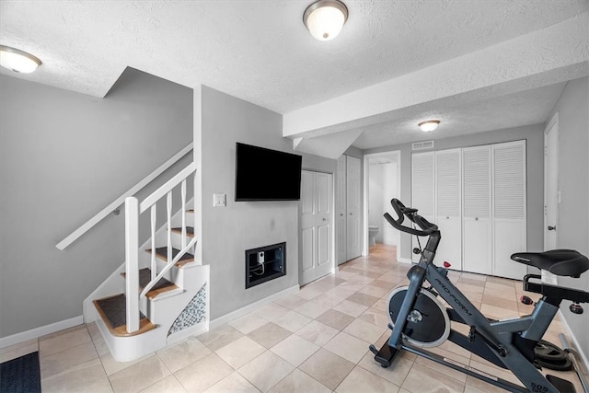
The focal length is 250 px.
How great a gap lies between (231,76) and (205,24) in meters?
0.69

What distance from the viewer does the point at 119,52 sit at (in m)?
1.84

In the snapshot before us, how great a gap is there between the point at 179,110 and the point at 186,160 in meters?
0.66

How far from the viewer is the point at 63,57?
1.90 meters

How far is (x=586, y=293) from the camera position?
1360 millimetres

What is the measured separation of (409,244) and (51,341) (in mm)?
5191

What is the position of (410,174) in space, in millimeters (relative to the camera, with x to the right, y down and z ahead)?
(2286, -434, 4879)

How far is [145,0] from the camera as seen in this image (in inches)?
53.1

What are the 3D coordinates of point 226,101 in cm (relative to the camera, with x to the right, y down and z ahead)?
(-71, -100, 261)

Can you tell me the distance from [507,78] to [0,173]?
4.09m

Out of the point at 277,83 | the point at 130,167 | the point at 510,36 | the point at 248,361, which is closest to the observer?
the point at 510,36

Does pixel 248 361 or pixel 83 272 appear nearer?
pixel 248 361

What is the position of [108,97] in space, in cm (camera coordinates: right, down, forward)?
(-205, -109, 273)

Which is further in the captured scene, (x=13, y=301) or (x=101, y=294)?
(x=101, y=294)

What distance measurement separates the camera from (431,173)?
15.3ft

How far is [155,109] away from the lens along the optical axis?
3.09 metres

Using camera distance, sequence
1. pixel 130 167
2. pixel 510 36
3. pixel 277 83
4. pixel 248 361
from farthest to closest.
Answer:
pixel 130 167, pixel 277 83, pixel 248 361, pixel 510 36

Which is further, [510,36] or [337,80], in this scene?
[337,80]

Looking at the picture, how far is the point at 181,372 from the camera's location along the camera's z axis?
6.12ft

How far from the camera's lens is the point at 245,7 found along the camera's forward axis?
1408 mm

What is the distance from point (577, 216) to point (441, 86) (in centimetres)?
151

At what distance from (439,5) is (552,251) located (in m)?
1.66

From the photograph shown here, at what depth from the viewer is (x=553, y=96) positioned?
2.68 m
